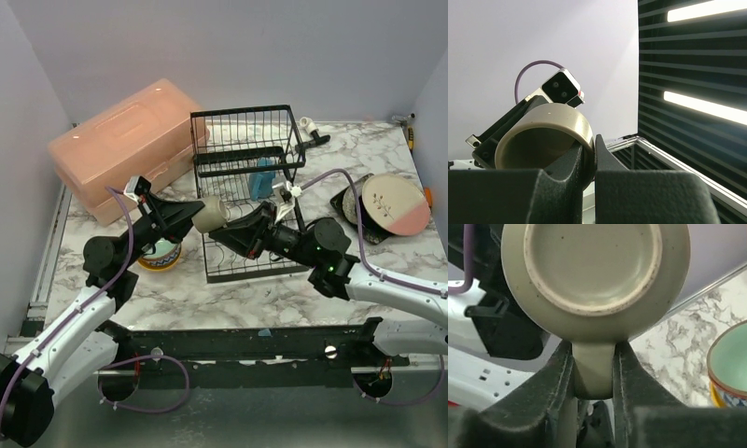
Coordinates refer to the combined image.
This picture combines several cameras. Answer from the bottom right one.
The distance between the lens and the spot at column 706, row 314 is 620 millimetres.
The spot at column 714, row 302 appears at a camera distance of 630 millimetres.
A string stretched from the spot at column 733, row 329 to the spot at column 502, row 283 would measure 255 millimetres.
